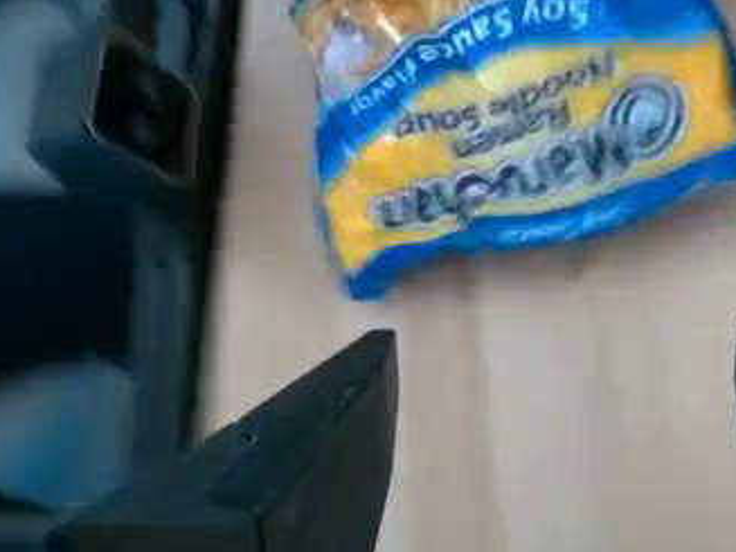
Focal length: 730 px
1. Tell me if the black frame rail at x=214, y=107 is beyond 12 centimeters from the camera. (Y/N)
Y
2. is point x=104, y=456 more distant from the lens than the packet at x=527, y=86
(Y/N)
Y
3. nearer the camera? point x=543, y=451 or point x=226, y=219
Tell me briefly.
Of point x=543, y=451 and point x=226, y=219, the lower depth value goes to point x=543, y=451.
